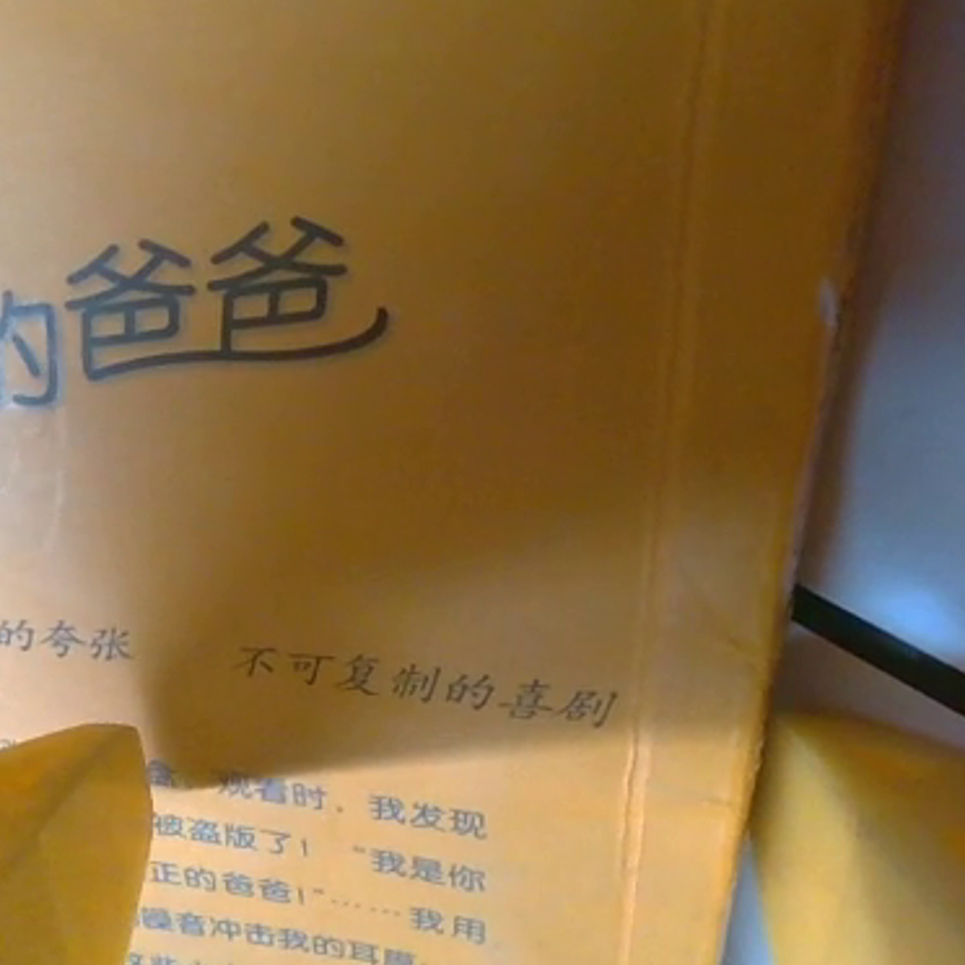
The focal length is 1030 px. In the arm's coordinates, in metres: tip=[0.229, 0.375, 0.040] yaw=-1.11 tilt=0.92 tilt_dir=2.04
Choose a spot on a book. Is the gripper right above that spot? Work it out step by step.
Book: at (226, 234)
Where the gripper would land: (442, 773)
Error right in the image: about -0.011 m
Error up in the image: about 0.050 m
Image right, in the arm's axes = (cos(yaw), sin(yaw)) = (cos(-1.11), sin(-1.11)) = (0.445, -0.896)
Image up, in the arm's axes = (-sin(yaw), cos(yaw)) = (0.896, 0.445)
Move = error right * image right + error up * image up = -0.011 * (0.445, -0.896) + 0.050 * (0.896, 0.445) = (0.040, 0.032) m
Target = tip + move = (0.229, 0.375) + (0.040, 0.032) = (0.269, 0.407) m
Distance to move = sqrt(0.040^2 + 0.032^2) = 0.051 m
Lined up (within 0.02 m)? 0.051 >= 0.02, so no
